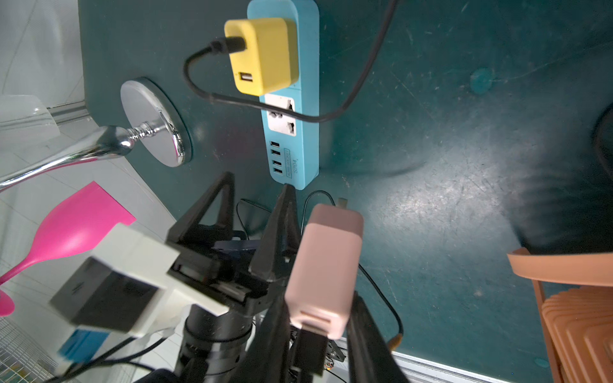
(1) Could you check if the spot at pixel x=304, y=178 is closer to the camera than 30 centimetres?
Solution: Yes.
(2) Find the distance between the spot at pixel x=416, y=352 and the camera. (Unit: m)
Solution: 0.321 metres.
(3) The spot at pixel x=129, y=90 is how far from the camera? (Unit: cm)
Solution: 34.3 centimetres.
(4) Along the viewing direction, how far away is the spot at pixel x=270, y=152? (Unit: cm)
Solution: 22.1 centimetres.
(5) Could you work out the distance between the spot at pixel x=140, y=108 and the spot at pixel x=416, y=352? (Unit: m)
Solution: 0.562 metres.
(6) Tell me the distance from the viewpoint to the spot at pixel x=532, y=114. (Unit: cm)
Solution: 13.7 centimetres.
